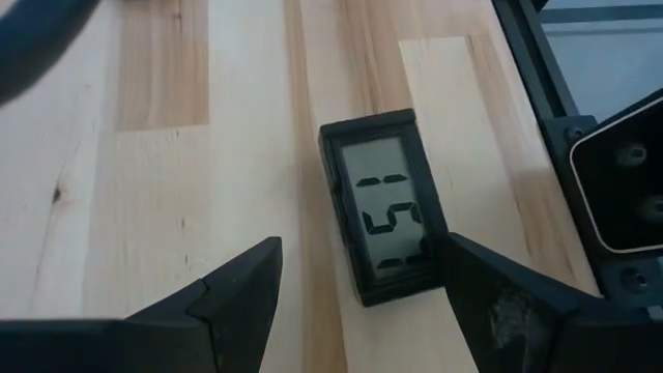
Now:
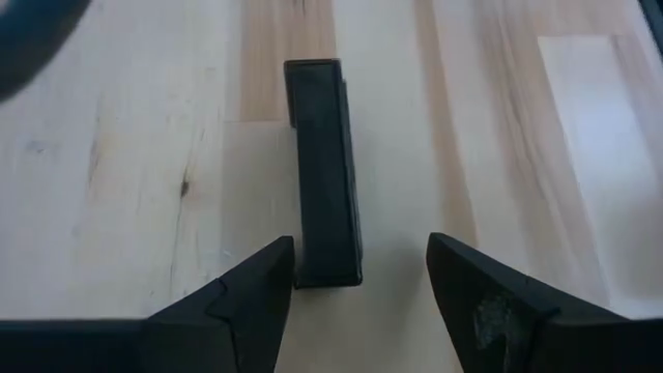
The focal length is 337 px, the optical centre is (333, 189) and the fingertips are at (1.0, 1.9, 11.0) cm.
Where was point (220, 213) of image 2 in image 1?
[89, 218]
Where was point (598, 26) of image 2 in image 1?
[455, 27]
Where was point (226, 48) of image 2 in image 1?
[105, 65]
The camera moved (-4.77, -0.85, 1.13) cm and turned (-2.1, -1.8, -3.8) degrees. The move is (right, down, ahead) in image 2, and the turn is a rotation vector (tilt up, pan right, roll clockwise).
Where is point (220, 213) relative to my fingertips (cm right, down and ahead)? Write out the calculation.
Same point in image 1: (89, 218)
Lens distortion: small
Corrected for the turn = (89, 218) rotated by (2.1, 1.8, 3.8) degrees = (104, 190)
Shift in x = 104 - 220 = -116 px
Pixels from centre = 104 - 333 = -229 px
Depth = (focal length * move right - pixels from centre * move ahead) / shift = (337 * (-4.77) - (-229) * 1.13) / (-116) = (-1607.49 - (-258.77)) / (-116) = -1348.72 / (-116) = 11.6 cm
Right of the camera = (x - centre x) * depth / focal length = (220 - 333) * 11.6 / 337 = -3.9 cm
Down from the camera = (y - centre y) * depth / focal length = (213 - 189) * 11.6 / 337 = 0.8 cm
Offset = (right, down, depth) - fingertips = (-3.9, 0.8, 11.6) - (1.0, 1.9, 11.0) = (-4.9, -1.1, 0.6) cm
Is that point where the fingertips would close? maybe
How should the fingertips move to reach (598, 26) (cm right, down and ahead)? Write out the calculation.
Same point in image 1: (455, 27)
Lens distortion: small
Corrected for the turn = (455, 27) rotated by (2.1, 1.8, 3.8) degrees = (481, 18)
Shift in x = 481 - 598 = -117 px
Pixels from centre = 481 - 333 = 148 px
Depth = (focal length * move right - pixels from centre * move ahead) / shift = (337 * (-4.77) - 148 * 1.13) / (-117) = (-1607.49 - 167.24) / (-117) = -1774.73 / (-117) = 15.2 cm
Right of the camera ~ 12.1 cm
Down from the camera ~ -7.5 cm
Offset = (right, down, depth) - fingertips = (12.1, -7.5, 15.2) - (1.0, 1.9, 11.0) = (11.1, -9.4, 4.2) cm
Is that point where the fingertips would close? no
